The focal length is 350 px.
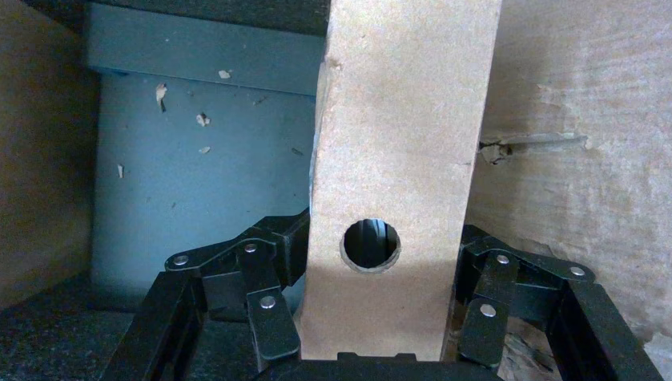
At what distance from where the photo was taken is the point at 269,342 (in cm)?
7.7

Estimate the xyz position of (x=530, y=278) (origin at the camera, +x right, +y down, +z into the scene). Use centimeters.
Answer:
(5.9, 2.7, 10.5)

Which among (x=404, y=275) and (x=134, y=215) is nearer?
(x=404, y=275)

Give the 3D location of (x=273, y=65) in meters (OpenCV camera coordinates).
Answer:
(-0.041, -0.081, 0.228)

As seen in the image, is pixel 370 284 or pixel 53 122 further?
pixel 53 122

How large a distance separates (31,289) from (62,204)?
60 millimetres

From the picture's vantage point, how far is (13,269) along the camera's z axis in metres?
0.225

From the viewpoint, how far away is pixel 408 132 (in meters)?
0.114

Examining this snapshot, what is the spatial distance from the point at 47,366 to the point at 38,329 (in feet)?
0.126

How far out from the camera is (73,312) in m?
0.240

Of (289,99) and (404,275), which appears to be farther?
(289,99)

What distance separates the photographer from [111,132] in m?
0.241

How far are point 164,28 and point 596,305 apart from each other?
25.3 cm

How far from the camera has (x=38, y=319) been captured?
0.740 ft

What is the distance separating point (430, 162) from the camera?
0.115m

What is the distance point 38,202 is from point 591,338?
30.1 centimetres

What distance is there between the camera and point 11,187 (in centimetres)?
21.7

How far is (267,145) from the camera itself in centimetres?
24.3

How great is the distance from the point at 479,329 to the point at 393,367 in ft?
0.083

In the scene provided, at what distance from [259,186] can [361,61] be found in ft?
0.510

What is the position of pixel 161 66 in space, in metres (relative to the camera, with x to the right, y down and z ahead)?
(-0.111, -0.079, 0.223)
